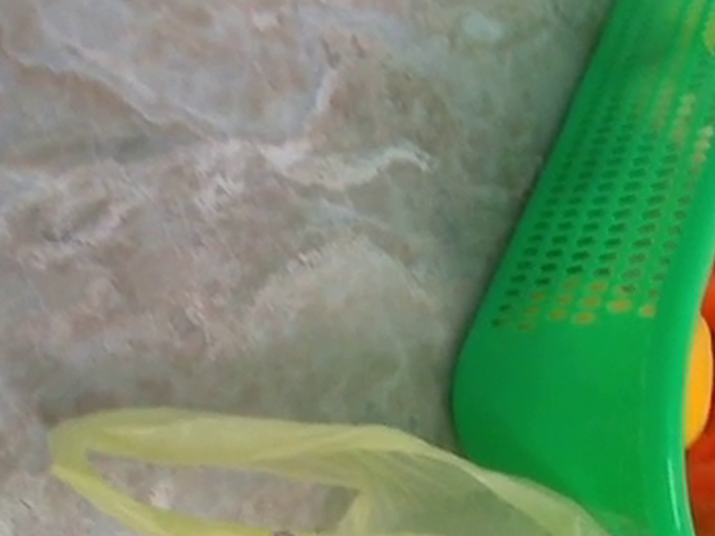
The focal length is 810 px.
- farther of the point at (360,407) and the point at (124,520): The point at (360,407)
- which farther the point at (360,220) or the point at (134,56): The point at (360,220)
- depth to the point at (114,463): 19 centimetres
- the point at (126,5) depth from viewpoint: 20 centimetres
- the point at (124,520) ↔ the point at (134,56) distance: 12 centimetres
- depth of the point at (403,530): 25 centimetres
